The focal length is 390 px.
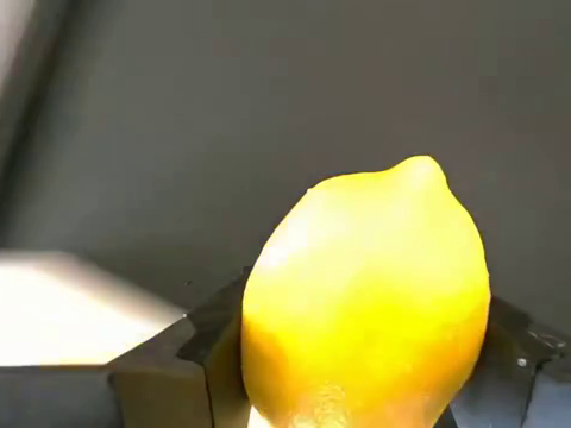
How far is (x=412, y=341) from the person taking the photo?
6.7cm

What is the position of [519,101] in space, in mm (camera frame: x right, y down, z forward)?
(123, -59, 195)

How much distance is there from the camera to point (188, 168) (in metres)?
0.228

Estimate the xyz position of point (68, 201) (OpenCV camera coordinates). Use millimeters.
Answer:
(-132, -8, 242)

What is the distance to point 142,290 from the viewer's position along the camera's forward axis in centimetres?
23.5

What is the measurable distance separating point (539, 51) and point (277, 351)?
21.2cm

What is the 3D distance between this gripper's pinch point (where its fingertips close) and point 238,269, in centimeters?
12.4

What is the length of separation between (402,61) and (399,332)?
178 mm

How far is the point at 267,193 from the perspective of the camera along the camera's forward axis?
22.0 cm

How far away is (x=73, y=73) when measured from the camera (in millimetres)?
237

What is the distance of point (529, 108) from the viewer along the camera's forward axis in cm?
19.4

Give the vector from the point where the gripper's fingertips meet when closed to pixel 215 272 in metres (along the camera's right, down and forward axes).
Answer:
(-0.057, 0.014, 0.118)

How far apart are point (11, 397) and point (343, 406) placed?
0.051m

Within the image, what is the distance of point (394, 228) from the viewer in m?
0.070

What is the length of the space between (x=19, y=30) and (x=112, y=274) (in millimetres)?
153

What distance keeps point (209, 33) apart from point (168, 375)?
0.213 meters

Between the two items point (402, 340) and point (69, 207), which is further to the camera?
point (69, 207)

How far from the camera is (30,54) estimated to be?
23.6 cm

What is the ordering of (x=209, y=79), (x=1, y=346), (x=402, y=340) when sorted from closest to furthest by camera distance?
(x=402, y=340) < (x=1, y=346) < (x=209, y=79)

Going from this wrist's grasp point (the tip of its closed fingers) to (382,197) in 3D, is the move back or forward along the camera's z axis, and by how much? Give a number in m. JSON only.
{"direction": "back", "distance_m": 0.034}

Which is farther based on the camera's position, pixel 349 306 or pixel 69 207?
pixel 69 207

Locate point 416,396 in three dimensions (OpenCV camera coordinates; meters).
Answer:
(0.024, 0.034, 0.069)

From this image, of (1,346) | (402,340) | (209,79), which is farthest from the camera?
(209,79)

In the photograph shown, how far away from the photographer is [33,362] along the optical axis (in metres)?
0.184

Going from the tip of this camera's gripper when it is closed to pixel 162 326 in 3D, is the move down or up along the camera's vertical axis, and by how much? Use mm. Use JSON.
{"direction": "down", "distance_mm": 39}

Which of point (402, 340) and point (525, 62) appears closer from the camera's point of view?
point (402, 340)

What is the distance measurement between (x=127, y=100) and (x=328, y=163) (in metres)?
0.125
